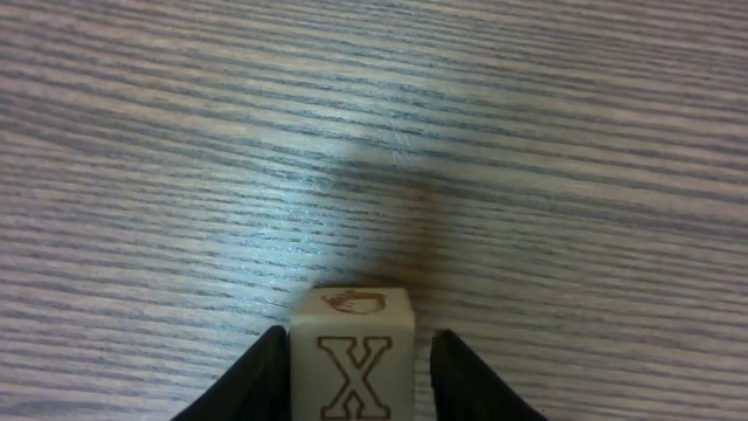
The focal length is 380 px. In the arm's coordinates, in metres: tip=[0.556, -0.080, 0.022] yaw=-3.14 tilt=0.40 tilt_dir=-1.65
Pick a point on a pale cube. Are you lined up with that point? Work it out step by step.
Pale cube: at (350, 363)
Where the gripper would land: (369, 348)
Offset right in the image ≈ -0.005 m
Offset up in the image ≈ 0.001 m
Image right, in the arm's axes = (cos(yaw), sin(yaw)) = (cos(-3.14), sin(-3.14)) = (-1.000, -0.002)
Image up, in the arm's axes = (-sin(yaw), cos(yaw)) = (0.002, -1.000)
Move = offset right × image right + offset up × image up = -0.005 × (-1.000, -0.002) + 0.001 × (0.002, -1.000) = (0.005, -0.001) m
New position = tip + move = (0.556, -0.080) + (0.005, -0.001) = (0.561, -0.081) m
Length of the move = √(0.005² + (-0.001)²) = 0.005 m
Lined up (within 0.02 m)? 0.005 < 0.02, so yes
